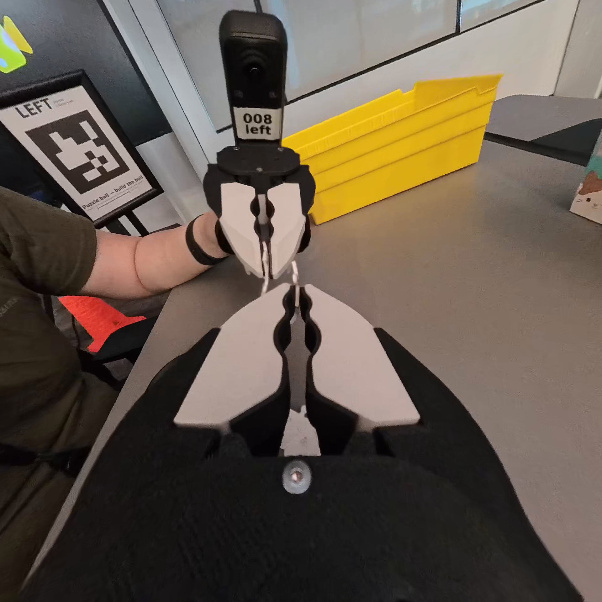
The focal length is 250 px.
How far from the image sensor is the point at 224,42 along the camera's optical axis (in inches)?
6.45

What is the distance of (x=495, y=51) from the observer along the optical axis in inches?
86.02

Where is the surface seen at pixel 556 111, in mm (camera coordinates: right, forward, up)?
(443, 438, 329)

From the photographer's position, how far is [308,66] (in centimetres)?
222.1

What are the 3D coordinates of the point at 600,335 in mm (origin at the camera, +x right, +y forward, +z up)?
(198, 168, -23)

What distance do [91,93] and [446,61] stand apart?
2858 millimetres

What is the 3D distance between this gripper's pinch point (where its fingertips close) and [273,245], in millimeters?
41

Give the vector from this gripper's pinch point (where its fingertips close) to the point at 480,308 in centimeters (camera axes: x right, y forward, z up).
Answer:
(15.1, 6.5, -1.3)

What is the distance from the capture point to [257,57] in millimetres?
173

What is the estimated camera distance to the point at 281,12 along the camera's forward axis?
2.009 meters

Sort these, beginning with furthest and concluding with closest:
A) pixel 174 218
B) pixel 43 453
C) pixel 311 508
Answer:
pixel 174 218 → pixel 43 453 → pixel 311 508

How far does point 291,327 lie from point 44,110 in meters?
0.838

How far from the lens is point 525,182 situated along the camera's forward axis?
0.316 metres

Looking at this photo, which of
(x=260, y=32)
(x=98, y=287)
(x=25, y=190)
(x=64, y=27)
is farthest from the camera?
(x=25, y=190)

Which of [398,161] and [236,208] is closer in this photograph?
[236,208]

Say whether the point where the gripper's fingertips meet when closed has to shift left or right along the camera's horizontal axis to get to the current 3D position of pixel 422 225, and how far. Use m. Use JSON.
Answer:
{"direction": "right", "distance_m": 0.155}

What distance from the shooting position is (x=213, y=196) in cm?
19.3

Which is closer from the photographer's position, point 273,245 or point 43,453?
point 273,245

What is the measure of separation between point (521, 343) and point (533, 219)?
0.550 ft

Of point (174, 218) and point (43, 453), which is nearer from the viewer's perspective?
point (43, 453)

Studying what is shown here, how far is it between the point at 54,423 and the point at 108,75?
1.358m

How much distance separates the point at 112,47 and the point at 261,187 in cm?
135.6

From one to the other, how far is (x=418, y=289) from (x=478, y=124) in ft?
0.937

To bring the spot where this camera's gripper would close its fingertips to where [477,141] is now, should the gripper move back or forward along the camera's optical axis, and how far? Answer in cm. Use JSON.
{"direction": "forward", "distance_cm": 22.0}

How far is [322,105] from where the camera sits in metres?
2.342

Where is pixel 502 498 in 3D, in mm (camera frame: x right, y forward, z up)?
(40, 50, -39)

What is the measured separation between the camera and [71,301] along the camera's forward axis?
1481 mm
